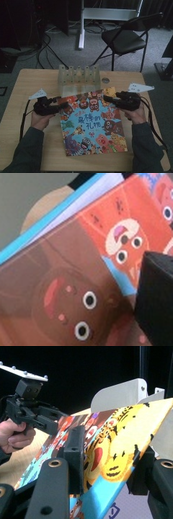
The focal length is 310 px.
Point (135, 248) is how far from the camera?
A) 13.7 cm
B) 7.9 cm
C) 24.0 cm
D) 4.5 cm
A)
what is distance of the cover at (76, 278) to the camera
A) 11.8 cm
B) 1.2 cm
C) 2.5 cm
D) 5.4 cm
A)
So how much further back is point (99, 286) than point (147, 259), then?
2.4 cm
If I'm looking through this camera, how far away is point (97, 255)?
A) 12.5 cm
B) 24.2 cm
A)
